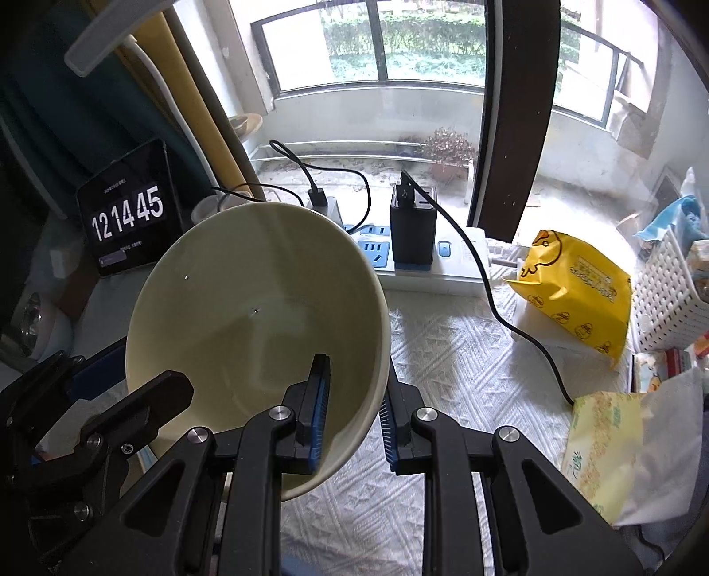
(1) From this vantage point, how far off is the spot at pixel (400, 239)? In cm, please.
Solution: ~22.4 cm
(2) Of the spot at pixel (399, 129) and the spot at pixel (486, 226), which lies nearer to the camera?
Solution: the spot at pixel (486, 226)
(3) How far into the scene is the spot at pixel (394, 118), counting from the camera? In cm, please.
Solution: ~141.9 cm
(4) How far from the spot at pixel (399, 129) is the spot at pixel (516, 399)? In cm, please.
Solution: ~168.3 cm
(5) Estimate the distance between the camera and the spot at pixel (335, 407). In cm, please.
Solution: ~11.9 cm
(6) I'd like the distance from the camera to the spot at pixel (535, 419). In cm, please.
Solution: ~17.4 cm
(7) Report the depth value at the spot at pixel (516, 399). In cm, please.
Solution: ~18.8 cm
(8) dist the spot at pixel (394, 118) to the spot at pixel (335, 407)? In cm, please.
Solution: ~172.3 cm
